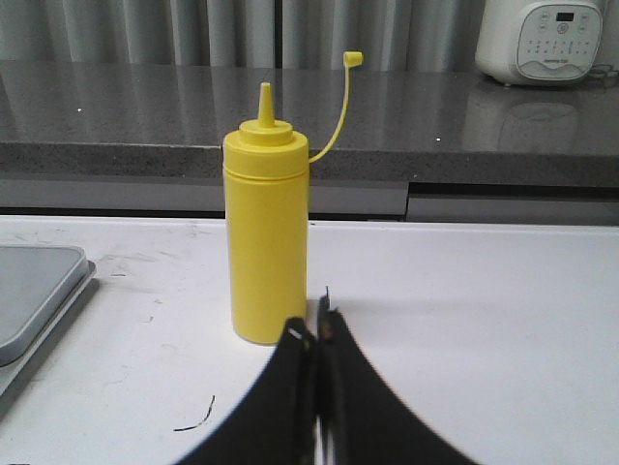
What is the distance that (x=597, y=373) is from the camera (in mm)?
364

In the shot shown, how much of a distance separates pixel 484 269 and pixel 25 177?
539mm

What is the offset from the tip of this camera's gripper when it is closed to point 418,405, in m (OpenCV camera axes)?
(0.075, 0.096, 0.217)

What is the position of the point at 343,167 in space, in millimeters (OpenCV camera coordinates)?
(44, -64, 559)

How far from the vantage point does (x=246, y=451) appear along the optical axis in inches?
2.49

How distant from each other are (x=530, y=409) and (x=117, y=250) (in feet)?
1.370

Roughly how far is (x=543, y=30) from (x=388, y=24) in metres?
0.341

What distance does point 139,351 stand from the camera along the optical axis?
37.7 centimetres

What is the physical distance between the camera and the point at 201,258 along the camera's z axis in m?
0.508

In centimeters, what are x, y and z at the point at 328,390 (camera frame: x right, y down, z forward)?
(0.4, 3.0, 8.4)

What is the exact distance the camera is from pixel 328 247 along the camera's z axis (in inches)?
21.13

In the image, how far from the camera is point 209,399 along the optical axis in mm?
334

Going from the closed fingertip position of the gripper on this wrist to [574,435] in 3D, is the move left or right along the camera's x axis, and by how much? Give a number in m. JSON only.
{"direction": "right", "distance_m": 0.171}

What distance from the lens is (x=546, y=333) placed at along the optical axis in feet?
1.336

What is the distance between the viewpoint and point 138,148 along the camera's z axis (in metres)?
0.549

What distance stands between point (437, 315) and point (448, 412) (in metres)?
0.112

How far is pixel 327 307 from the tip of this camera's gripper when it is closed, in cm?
32.0

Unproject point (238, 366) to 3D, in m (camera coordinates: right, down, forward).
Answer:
(-0.052, 0.111, 0.364)

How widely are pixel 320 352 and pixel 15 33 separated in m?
1.279

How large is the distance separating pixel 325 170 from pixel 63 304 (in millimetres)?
306

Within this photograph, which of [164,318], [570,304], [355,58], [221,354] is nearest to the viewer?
[355,58]

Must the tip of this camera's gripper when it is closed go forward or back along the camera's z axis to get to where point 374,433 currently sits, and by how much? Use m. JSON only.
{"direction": "back", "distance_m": 0.050}

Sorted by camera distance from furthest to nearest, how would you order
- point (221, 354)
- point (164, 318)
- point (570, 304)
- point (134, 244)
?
point (134, 244)
point (570, 304)
point (164, 318)
point (221, 354)

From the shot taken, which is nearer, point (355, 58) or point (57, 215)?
point (355, 58)

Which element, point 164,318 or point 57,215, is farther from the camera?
point 57,215

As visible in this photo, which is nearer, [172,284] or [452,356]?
[452,356]

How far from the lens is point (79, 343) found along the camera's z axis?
0.383 m
